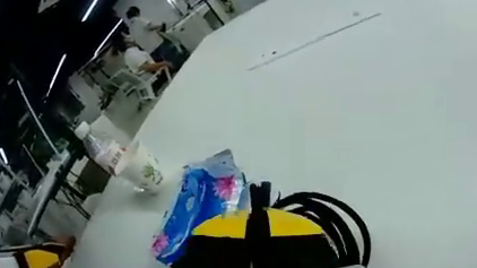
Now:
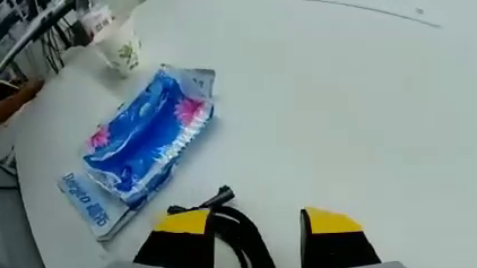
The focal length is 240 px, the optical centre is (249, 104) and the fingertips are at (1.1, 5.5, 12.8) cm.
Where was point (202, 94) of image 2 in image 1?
[230, 168]
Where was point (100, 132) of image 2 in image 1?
[158, 239]
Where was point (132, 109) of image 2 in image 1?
[177, 210]
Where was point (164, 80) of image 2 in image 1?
[195, 174]
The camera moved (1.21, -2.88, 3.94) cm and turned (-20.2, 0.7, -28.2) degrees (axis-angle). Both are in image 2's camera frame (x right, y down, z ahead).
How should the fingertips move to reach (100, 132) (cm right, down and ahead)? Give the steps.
Match in image 1: (158, 239)
Lens distortion: too large to triangulate
Estimated depth ≈ 23.9 cm
Right of the camera ≈ -17.4 cm
Down from the camera ≈ 3.3 cm
From the fingertips = (right, down, depth) - fingertips = (-17.4, 3.3, 23.9) - (1.1, 5.5, 12.8) = (-18.5, -2.2, 11.1) cm
Would the fingertips close on that exact spot? no
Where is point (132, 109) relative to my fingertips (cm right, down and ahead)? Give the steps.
Match in image 1: (177, 210)
Lens distortion: too large to triangulate
Estimated depth ≈ 25.8 cm
Right of the camera ≈ -13.7 cm
Down from the camera ≈ 0.5 cm
From the fingertips = (right, down, depth) - fingertips = (-13.7, 0.5, 25.8) - (1.1, 5.5, 12.8) = (-14.8, -5.0, 13.0) cm
Would the fingertips close on that exact spot? no
